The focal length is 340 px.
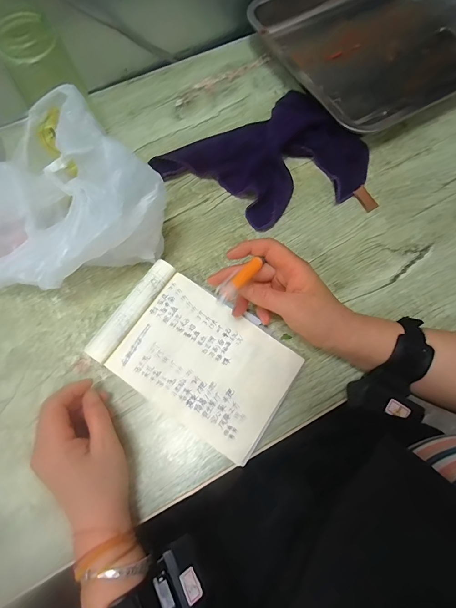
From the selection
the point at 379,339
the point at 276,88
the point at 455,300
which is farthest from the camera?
the point at 276,88

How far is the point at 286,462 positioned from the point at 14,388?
310mm

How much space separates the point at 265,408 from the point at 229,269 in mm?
150

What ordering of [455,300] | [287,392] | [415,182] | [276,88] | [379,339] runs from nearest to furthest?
1. [379,339]
2. [287,392]
3. [455,300]
4. [415,182]
5. [276,88]

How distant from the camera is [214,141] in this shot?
1.506 ft

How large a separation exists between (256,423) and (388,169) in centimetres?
38.1

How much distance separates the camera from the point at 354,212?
0.445m

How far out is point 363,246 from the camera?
1.400 ft

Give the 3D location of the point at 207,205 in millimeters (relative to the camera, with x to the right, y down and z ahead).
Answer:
(-27, -130, 445)

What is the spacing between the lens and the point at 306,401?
364 millimetres

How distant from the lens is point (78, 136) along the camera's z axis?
318 millimetres

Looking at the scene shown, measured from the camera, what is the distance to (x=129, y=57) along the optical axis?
49.9cm

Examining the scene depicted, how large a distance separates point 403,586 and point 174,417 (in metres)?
0.228

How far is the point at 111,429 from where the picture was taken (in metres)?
0.316

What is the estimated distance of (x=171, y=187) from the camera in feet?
1.467

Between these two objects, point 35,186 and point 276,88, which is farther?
point 276,88

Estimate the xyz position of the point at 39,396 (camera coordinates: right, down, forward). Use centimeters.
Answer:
(-20.3, 9.9, 36.4)

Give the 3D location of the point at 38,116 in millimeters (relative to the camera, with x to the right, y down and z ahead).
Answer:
(-218, -215, 387)

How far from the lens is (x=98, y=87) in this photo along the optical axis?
500 mm

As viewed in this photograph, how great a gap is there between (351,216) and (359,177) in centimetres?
5.6

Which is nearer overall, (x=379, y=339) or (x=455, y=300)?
(x=379, y=339)

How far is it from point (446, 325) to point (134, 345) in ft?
1.167

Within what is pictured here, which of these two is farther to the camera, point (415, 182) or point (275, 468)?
point (415, 182)
